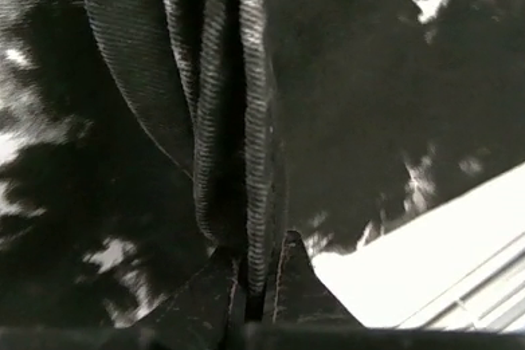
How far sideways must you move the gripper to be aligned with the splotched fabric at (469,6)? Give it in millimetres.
right: 77 mm
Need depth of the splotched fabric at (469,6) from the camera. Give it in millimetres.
roughly 210 mm
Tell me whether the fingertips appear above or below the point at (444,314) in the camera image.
above
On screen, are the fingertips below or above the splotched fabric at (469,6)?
below
